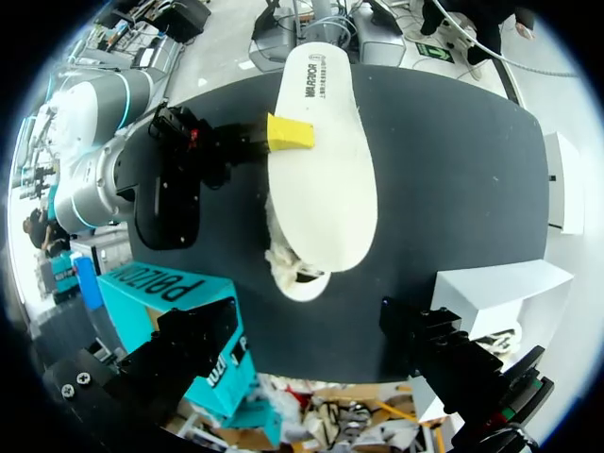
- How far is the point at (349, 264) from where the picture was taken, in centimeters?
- 14.5 cm
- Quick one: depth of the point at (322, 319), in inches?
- 13.9 in
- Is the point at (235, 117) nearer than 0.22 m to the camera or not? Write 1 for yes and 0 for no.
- 0
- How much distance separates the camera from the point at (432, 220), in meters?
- 0.287 m
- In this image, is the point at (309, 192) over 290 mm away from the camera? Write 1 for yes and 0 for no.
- 0
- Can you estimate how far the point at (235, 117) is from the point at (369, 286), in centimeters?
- 39.6 cm
